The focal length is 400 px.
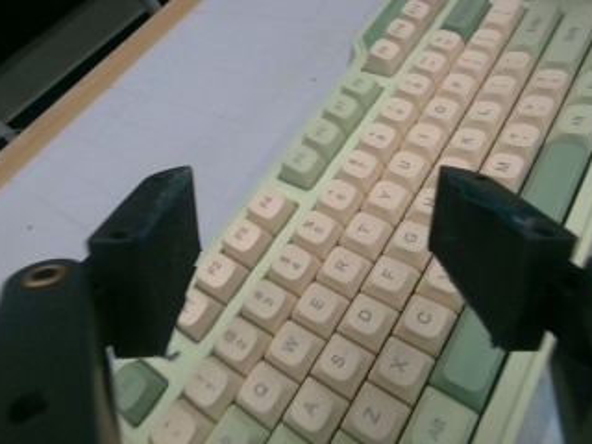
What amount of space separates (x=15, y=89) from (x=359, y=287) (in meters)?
1.660

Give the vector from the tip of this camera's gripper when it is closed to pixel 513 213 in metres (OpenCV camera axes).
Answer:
(0.040, 0.003, -0.026)

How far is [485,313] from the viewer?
0.296 ft

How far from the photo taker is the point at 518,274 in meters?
0.078

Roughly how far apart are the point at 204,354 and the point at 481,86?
184 mm

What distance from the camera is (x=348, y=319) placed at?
0.151 metres

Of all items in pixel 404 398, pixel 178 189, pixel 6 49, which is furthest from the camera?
pixel 6 49

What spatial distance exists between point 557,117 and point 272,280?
147mm

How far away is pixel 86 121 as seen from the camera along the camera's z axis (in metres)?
0.352

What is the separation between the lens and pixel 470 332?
5.44 inches

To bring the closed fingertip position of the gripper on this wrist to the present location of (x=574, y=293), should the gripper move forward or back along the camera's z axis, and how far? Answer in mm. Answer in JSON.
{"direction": "back", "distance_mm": 33}

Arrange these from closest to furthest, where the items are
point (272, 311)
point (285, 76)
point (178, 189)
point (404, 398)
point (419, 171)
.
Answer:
point (178, 189) < point (404, 398) < point (272, 311) < point (419, 171) < point (285, 76)

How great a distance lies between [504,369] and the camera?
0.135 metres

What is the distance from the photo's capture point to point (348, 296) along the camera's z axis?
0.159 meters

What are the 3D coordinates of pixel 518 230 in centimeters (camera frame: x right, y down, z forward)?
(4.3, 0.2, 7.8)

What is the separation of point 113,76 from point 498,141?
0.378 m

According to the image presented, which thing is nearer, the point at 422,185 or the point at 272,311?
the point at 272,311

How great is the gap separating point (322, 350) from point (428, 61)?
0.516ft

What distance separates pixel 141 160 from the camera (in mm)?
296

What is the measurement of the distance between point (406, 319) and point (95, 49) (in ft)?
5.788

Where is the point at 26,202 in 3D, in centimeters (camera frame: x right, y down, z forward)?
(-20.9, -1.5, 30.9)

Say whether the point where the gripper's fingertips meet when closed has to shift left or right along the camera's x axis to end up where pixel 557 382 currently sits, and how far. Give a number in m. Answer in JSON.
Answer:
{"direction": "right", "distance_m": 0.045}

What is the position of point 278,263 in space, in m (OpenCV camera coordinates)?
(-0.007, 0.017, 0.168)

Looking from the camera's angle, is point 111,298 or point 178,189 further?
point 178,189

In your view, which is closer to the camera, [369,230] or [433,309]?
[433,309]

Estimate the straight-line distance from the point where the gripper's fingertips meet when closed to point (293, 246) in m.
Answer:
0.064

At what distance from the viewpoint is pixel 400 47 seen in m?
0.225
